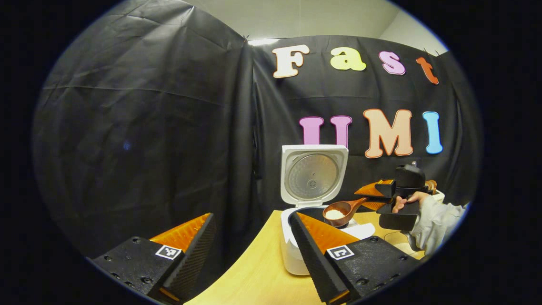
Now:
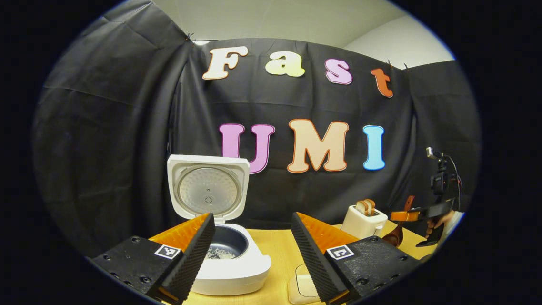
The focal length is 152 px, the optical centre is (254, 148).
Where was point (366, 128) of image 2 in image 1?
[425, 115]
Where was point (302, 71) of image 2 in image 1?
[363, 65]
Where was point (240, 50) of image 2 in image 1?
[301, 49]
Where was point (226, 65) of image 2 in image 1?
[294, 63]
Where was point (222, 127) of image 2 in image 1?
[302, 121]
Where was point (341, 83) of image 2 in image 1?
[397, 73]
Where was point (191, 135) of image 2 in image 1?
[275, 130]
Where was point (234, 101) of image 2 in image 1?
[310, 96]
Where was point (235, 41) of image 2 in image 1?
[292, 40]
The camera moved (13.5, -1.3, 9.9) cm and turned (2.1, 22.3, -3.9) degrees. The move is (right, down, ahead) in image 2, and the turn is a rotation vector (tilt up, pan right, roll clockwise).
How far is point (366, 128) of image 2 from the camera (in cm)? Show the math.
Match in image 1: (425, 115)
Lens distortion: too large to triangulate
Depth by eye ≈ 67.1 cm
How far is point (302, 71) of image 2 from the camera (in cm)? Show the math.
Match in image 1: (363, 65)
Lens distortion: too large to triangulate
Depth by eye ≈ 74.5 cm
